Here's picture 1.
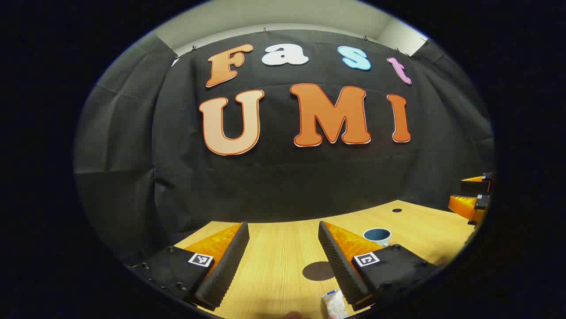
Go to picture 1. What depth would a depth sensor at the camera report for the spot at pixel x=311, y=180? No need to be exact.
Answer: ~0.66 m
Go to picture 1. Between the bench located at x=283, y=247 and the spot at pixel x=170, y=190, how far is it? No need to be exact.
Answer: ~0.64 m
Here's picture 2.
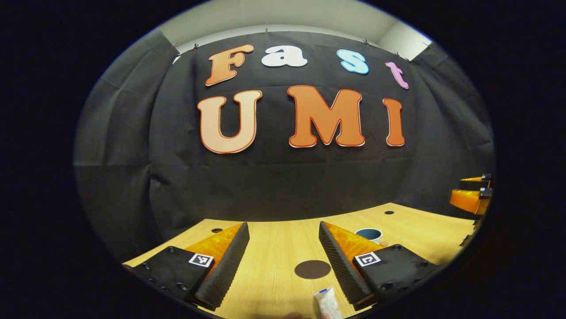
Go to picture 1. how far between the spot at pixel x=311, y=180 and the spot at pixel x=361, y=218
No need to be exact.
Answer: ~0.32 m
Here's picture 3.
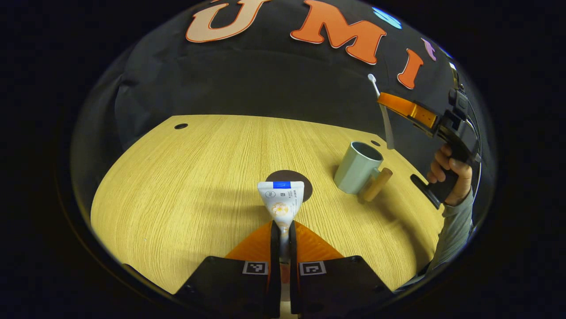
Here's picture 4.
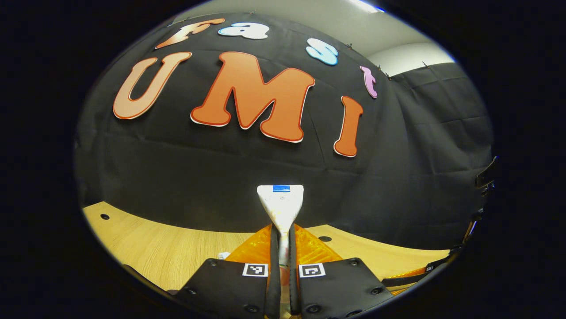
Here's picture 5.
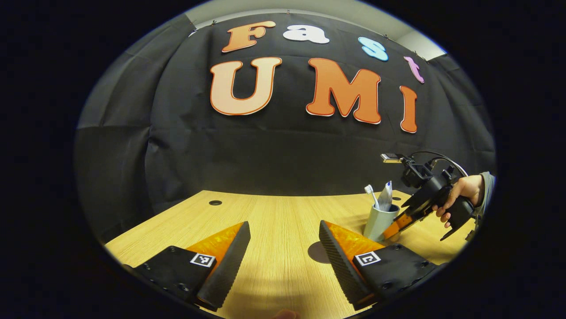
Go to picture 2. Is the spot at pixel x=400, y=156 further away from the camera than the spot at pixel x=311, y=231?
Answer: yes
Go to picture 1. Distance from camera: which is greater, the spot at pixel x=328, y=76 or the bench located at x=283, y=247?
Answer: the spot at pixel x=328, y=76
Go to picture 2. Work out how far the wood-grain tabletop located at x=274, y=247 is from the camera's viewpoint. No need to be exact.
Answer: ~0.36 m
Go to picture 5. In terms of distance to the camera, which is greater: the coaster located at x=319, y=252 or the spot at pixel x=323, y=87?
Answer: the spot at pixel x=323, y=87
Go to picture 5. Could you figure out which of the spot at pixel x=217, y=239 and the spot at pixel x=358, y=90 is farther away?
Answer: the spot at pixel x=358, y=90
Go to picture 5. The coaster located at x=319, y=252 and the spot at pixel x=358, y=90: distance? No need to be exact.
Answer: ~0.75 m
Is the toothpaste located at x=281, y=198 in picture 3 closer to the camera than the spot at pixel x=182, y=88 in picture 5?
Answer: yes
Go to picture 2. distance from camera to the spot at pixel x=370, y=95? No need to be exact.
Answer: ~0.66 m
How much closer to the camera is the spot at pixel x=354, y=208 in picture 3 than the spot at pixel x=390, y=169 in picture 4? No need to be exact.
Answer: 0.41 m
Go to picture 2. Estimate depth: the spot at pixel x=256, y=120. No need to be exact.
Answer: ~0.65 m
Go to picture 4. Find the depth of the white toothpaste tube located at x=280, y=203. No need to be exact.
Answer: ~0.12 m
